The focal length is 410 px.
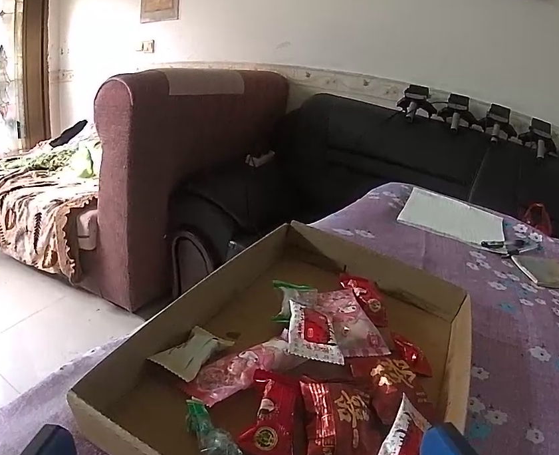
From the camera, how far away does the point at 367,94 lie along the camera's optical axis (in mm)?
1854

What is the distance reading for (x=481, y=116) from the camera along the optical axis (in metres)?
1.553

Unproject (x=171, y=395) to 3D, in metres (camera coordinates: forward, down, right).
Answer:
(0.244, 0.108, -0.070)

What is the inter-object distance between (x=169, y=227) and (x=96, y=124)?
0.486 meters

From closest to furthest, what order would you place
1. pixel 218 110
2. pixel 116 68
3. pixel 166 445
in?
pixel 166 445, pixel 218 110, pixel 116 68

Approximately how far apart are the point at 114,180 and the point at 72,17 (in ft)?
7.129

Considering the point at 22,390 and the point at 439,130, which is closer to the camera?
the point at 22,390

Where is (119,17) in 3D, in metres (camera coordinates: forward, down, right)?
(2.395, -1.486, -1.025)

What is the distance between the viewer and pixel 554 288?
1.665 ft

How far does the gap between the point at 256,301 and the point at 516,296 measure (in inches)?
13.57

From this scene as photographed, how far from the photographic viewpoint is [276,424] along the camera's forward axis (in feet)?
0.707

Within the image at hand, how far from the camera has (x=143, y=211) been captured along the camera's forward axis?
1.410 meters

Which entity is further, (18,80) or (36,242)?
(18,80)

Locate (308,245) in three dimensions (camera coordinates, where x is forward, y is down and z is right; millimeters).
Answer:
(435, 18, 31)

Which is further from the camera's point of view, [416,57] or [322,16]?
[322,16]

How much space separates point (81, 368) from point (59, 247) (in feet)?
4.893

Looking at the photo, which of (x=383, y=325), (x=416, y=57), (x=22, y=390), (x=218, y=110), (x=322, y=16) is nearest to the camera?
(x=383, y=325)

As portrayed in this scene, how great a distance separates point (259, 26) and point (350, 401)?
2.135 metres

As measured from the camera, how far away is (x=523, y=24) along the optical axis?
1.405 m

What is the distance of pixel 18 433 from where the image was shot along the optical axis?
19.1 cm

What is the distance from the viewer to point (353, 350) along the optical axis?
300 millimetres

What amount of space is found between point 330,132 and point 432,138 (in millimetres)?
432

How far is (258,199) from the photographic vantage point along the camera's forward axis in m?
1.505
